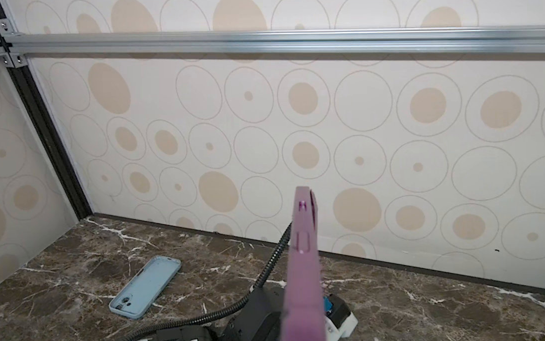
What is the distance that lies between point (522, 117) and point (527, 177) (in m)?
0.104

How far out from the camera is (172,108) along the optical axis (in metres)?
0.762

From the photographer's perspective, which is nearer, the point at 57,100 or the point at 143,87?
the point at 143,87

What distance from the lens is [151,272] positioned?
0.745 meters

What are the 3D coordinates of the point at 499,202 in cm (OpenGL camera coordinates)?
(42.0, -5.5, -57.9)

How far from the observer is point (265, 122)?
69.4cm

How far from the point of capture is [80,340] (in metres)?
0.620

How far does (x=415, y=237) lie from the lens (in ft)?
2.222

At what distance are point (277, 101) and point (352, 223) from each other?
0.292m

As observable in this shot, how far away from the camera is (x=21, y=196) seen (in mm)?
875

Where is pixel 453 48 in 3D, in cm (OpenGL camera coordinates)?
(26.6, 16.4, -48.0)

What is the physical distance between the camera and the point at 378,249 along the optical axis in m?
0.726

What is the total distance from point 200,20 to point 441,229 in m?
0.596

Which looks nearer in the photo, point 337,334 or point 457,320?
point 337,334

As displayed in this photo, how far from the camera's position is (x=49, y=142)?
908 mm

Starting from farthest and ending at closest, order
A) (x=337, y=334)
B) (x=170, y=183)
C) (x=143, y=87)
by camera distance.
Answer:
(x=170, y=183)
(x=143, y=87)
(x=337, y=334)

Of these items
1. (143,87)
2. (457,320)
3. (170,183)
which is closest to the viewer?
(457,320)

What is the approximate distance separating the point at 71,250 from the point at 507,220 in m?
0.962

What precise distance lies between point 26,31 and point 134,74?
26.0 centimetres

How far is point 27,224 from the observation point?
35.01 inches

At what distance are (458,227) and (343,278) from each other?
0.816 ft

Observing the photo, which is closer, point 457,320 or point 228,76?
point 457,320

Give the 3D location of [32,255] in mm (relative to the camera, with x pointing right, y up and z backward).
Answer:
(-607, -209, -905)
